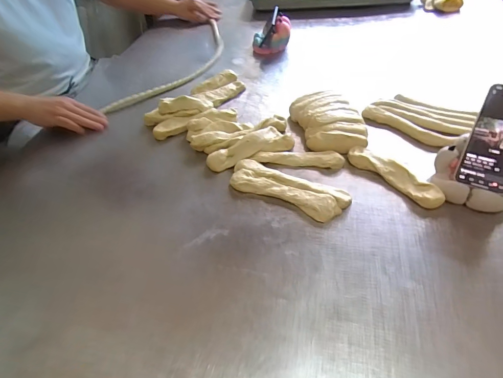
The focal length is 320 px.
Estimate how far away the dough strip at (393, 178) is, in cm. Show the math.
Endpoints: (351, 149), (443, 203)
Actual span ≈ 17.8 cm
Span in the image = √((443 − 351)² + (203 − 149)²) = 107 px
Depth = focal length × actual span / span in the image = 320 × 17.8 / 107 = 53.2 cm
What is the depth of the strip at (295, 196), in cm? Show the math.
Endpoints: (230, 177), (340, 213)
Actual span ≈ 18.9 cm
Span in the image = √((340 − 230)² + (213 − 177)²) = 116 px
Depth = focal length × actual span / span in the image = 320 × 18.9 / 116 = 52.1 cm
